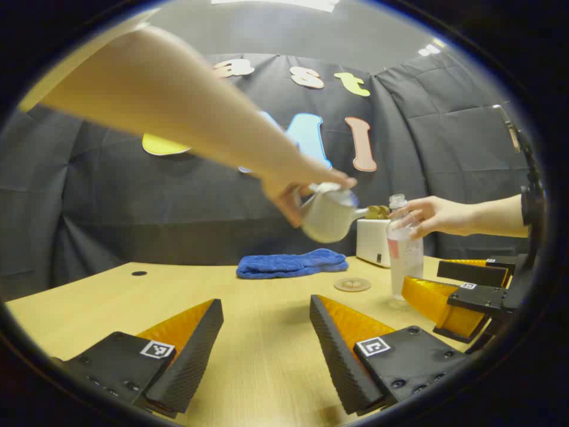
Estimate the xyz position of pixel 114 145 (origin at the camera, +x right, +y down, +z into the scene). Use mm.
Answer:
(-791, -389, 570)

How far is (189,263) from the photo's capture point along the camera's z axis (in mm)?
631

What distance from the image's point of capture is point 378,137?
832mm

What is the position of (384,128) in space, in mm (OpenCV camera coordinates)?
(566, -526, 840)

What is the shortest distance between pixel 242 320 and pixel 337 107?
3.464 ft

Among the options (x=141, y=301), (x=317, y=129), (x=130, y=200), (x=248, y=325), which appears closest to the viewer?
(x=248, y=325)

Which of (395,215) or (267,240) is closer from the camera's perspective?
(395,215)

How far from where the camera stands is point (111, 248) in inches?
21.66

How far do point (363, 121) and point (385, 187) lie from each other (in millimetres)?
402

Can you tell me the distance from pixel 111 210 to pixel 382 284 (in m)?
1.02

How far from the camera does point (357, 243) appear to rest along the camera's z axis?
28.20 inches

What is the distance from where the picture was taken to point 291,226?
2.331 feet

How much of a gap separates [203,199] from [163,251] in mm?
283

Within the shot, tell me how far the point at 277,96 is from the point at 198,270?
0.93 metres

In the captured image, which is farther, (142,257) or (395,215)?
(142,257)

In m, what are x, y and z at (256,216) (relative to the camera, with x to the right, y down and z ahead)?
(-0.101, 0.011, 0.687)

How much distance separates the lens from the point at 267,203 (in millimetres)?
696

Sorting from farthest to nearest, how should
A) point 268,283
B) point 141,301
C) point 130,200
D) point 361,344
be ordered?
point 130,200 → point 268,283 → point 141,301 → point 361,344

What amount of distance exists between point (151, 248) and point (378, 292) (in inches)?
30.69

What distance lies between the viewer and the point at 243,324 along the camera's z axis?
0.26 m

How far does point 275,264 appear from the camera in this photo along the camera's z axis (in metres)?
0.56

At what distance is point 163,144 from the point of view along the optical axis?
2.019ft

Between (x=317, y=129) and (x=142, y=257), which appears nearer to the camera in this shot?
(x=142, y=257)
